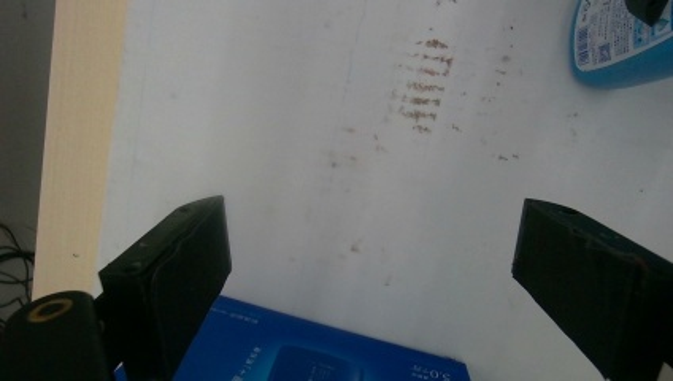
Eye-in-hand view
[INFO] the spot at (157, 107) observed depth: 30.8 cm
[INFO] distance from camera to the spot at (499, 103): 27.0 cm
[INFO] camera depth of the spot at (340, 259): 30.7 cm
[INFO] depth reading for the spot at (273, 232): 31.2 cm
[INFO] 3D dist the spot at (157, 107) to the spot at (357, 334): 27.4 cm
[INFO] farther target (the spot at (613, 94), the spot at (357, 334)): the spot at (357, 334)
